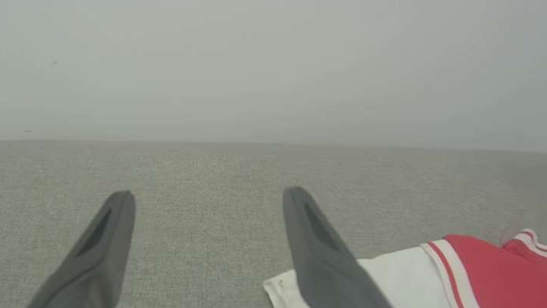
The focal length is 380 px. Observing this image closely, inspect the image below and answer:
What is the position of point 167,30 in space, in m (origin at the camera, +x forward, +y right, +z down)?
(0.516, -0.148, -0.172)

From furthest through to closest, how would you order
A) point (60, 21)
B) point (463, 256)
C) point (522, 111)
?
1. point (522, 111)
2. point (60, 21)
3. point (463, 256)

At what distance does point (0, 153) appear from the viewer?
1.202ft

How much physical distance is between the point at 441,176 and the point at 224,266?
10.26 inches

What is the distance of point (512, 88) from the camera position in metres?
0.645

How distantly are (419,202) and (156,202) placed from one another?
0.233 m

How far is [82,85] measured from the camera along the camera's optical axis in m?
0.532

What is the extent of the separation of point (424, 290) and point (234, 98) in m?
0.399

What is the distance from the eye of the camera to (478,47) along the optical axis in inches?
23.68

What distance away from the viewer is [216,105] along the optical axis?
57.6 cm

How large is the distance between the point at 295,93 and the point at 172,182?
30.4 centimetres

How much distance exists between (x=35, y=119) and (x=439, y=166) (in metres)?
0.564

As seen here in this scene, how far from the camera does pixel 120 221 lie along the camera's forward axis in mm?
86

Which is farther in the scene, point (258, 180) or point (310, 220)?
point (258, 180)

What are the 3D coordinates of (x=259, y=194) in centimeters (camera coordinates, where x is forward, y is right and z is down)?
(33.4, -1.3, 3.6)

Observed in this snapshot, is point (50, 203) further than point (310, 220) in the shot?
Yes

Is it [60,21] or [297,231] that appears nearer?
[297,231]

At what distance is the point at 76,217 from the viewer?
277mm

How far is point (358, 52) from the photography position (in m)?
0.574

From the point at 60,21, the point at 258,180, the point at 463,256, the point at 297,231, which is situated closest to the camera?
the point at 297,231

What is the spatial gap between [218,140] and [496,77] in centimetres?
44.9

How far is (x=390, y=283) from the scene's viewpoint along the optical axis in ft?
0.839

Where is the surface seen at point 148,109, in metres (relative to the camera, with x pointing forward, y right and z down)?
(0.563, -0.193, -0.068)
